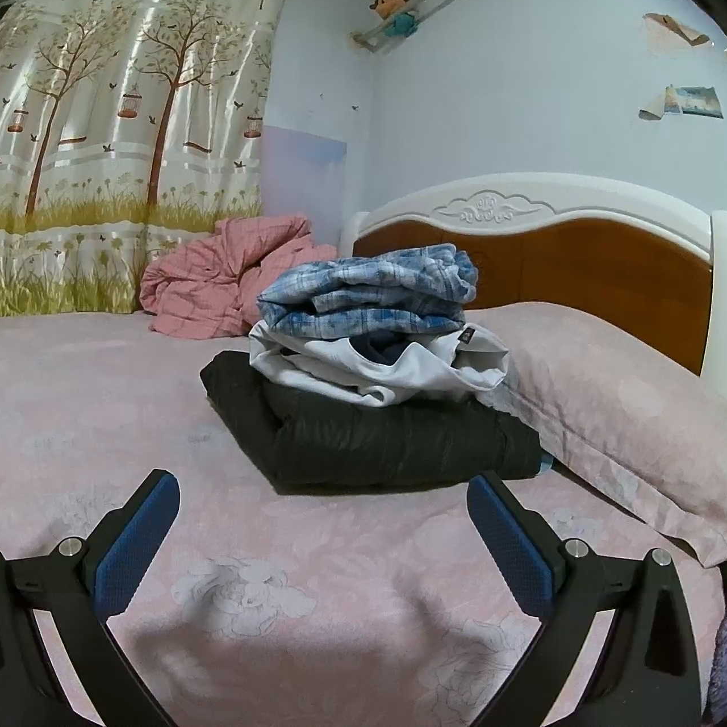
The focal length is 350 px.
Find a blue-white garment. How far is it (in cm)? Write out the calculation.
Position in the image: (414, 289)
Edges: (363, 257), (374, 331)
Apparent size = sqrt((374 - 363)^2 + (331 - 257)^2) = 75 px
Physical size ≈ 6.6 cm
Depth = focal length * physical size / apparent size = 350 * 6.6 / 75 = 30.8 cm
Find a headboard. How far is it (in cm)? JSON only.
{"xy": [575, 254], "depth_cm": 60.3}
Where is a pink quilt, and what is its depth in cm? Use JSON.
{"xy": [203, 289], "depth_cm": 92.9}
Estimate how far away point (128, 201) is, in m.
0.945
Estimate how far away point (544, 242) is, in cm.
67.3
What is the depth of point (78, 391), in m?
0.430
